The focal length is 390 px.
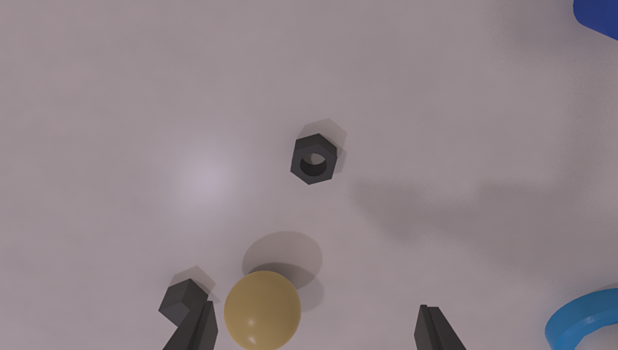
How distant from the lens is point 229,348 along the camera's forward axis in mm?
365

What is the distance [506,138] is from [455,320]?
0.17 m

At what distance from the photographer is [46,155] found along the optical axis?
252mm

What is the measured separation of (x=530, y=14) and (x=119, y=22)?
0.685ft

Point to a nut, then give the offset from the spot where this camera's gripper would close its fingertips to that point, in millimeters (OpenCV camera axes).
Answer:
(313, 170), offset (0, -52, 107)

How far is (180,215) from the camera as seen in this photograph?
275mm

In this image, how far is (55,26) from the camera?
0.20 m

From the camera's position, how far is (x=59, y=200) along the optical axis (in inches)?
10.71

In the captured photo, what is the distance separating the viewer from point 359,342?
351 mm

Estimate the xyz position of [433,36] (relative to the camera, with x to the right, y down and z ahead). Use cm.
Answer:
(6.4, -7.1, 20.0)

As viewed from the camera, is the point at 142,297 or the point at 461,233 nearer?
the point at 461,233

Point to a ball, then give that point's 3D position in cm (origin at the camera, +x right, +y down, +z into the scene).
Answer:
(262, 311), at (-3.1, 9.1, 25.9)

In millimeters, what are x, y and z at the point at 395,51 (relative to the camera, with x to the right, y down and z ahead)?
(46, -65, 205)

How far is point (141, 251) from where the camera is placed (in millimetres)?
298

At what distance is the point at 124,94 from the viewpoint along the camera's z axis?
8.87 inches

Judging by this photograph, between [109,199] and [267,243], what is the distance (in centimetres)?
11.5

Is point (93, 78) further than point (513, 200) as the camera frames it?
No

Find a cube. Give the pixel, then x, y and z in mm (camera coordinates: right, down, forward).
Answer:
[181, 300], at (-97, 95, 294)

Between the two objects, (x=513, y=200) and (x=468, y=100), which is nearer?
(x=468, y=100)

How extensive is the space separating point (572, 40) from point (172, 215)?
26.3 centimetres
